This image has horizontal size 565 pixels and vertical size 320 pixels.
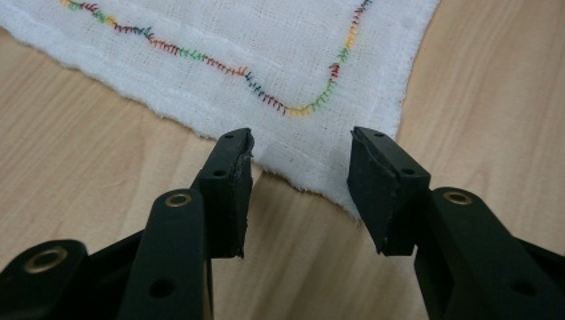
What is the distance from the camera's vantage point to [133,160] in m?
0.120

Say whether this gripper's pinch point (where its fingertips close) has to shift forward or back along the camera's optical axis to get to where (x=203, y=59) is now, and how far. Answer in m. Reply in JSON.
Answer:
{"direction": "forward", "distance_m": 0.025}

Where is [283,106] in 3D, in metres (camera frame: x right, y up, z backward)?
(0.000, 0.023, -0.125)

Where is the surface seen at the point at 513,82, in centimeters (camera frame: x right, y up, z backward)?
(9.8, 3.3, -12.2)

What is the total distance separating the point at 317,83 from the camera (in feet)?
0.418

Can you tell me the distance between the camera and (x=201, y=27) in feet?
0.471

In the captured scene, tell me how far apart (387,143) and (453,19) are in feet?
0.303

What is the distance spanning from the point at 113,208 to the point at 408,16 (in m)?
0.155

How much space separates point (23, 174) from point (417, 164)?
0.500ft

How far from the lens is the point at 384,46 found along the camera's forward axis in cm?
13.2

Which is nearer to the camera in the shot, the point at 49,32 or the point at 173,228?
the point at 173,228

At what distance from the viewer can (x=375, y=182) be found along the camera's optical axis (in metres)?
0.082

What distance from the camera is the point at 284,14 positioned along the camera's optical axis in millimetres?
143

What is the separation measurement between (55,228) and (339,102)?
125 mm

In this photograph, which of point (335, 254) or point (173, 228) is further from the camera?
point (335, 254)

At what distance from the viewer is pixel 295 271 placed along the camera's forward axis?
0.332ft

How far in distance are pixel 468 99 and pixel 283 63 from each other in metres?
0.081

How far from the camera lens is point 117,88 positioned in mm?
134

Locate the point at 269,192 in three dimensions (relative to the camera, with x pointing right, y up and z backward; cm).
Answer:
(-0.5, -1.2, -11.2)

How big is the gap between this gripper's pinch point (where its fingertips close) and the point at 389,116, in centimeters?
4.1

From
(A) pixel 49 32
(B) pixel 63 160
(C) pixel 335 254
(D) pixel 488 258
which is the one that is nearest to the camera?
(D) pixel 488 258

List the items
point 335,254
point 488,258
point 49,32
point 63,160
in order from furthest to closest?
point 49,32, point 63,160, point 335,254, point 488,258

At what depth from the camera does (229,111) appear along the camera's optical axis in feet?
0.412

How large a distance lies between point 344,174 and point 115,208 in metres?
0.091

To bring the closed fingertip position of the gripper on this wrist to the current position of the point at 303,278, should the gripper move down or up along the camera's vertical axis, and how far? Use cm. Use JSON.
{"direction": "down", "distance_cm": 3.9}

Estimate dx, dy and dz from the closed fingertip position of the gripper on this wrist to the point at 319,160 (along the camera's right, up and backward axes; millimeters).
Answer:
(5, 2, -3)

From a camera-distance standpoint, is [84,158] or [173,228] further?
[84,158]
